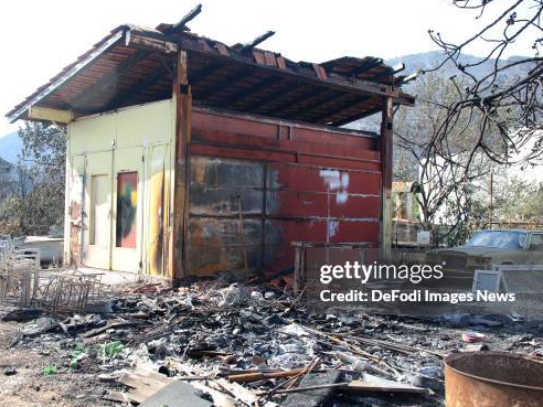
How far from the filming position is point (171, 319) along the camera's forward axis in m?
7.76

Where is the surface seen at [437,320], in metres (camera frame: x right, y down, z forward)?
(2.60, 1.83, 8.62)

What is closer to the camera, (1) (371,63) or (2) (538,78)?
(2) (538,78)

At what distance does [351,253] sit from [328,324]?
3.37m

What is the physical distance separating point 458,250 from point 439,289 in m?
1.32

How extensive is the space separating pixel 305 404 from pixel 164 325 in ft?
10.7

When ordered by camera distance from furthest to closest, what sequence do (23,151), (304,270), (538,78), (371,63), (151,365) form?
1. (23,151)
2. (371,63)
3. (304,270)
4. (151,365)
5. (538,78)

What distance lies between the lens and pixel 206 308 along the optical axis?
27.8 feet

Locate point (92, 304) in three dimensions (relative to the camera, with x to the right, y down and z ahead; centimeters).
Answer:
(-285, 161, 849)

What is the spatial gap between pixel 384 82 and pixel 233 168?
526 cm

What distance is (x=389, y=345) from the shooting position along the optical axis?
6.77 meters

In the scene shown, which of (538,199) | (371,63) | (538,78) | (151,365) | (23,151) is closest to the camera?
(538,78)

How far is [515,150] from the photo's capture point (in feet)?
13.5

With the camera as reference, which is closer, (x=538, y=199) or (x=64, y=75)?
(x=64, y=75)

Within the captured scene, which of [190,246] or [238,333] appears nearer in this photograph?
[238,333]

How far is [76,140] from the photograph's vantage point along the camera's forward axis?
1442cm

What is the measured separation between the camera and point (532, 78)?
4.06 metres

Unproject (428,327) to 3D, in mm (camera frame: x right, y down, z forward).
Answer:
(2334, 1838, 8174)

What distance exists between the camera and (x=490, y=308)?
10106mm

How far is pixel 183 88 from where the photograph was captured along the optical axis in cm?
1095

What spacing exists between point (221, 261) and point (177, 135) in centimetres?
292

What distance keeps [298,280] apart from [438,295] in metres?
3.00

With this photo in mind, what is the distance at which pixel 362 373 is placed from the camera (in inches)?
219
